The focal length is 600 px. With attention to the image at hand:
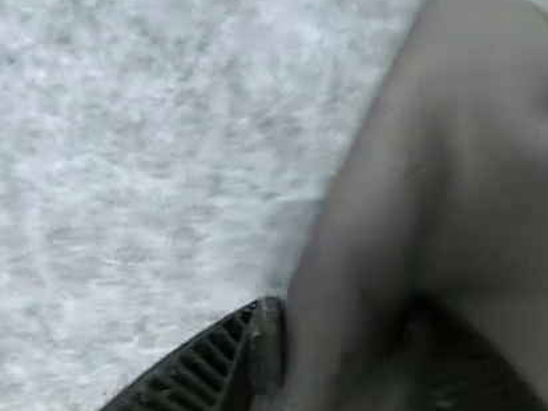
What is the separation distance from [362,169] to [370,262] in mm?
18

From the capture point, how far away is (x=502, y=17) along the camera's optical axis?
10.0cm

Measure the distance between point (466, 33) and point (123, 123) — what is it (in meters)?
0.061

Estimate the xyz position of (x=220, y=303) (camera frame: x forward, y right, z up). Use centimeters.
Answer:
(12.2, -1.1, -2.0)

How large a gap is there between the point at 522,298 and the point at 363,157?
44 mm

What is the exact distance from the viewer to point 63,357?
0.416ft

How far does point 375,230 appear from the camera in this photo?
10.9 centimetres

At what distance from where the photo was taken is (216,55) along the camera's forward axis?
0.105 m

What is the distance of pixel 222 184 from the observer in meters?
0.113

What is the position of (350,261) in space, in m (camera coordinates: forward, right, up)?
(0.112, 0.014, -0.010)

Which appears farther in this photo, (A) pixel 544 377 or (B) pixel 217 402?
(A) pixel 544 377

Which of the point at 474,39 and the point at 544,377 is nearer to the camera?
the point at 474,39

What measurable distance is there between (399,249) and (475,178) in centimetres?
1.9

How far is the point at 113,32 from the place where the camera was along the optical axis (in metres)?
0.103

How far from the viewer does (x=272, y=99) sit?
4.21 inches

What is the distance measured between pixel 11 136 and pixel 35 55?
0.015 metres

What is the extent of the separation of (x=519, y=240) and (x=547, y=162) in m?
0.016

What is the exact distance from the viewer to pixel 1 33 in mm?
104

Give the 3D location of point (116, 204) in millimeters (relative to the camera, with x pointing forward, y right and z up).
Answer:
(114, -29, 0)

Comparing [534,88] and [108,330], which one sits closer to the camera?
[534,88]

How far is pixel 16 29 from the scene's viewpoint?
103mm
